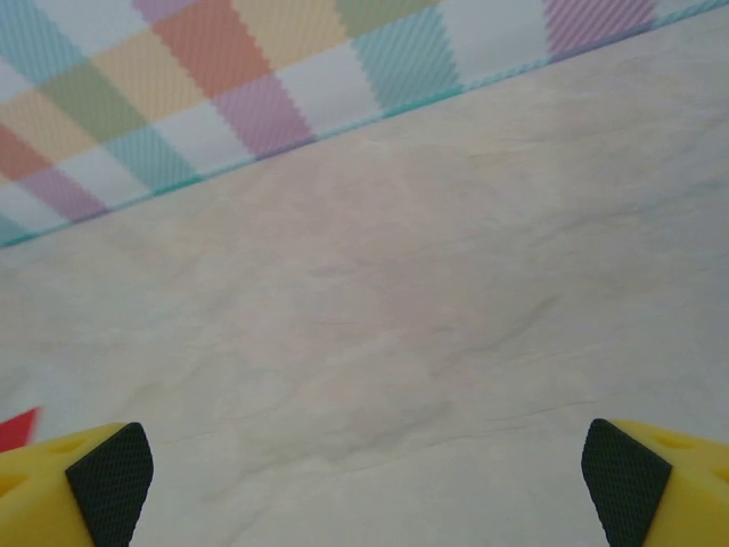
Which has the larger distance to the camera, the spot at pixel 619,98 or the spot at pixel 553,49? Answer in a sentence.
I think the spot at pixel 553,49.
Estimate, in the real 3D scene, the distance from the spot at pixel 385,84 to the spot at pixel 649,291. Tell me briefly.
Around 32.1 cm, point to point.
hey which is further back, the spot at pixel 46,288 or the spot at pixel 649,291
Answer in a sentence.
It would be the spot at pixel 46,288.
How far does the camera sit from the spot at pixel 385,84? Answer in a sentence.
The depth is 46.3 cm.
